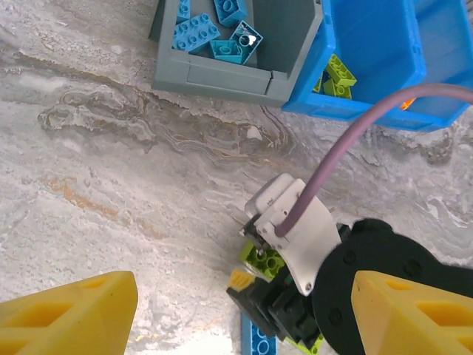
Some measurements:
**Gust hitting the lime green brick seen at column 335, row 90 on its centre-facing side: would it move left or right in the photo?
A. right
B. left**
A

**Would it be false to say the lime green brick seen at column 335, row 90 is to the right of the small blue studded brick seen at column 232, row 11 from the camera's view?
A. yes
B. no**
B

**Suppose the wrist-camera picture is spun 180 degrees. Of the lime green brick seen at column 335, row 90 or the small blue studded brick seen at column 232, row 11, which ends up closer to the image's bottom?
A. the small blue studded brick
B. the lime green brick**
A

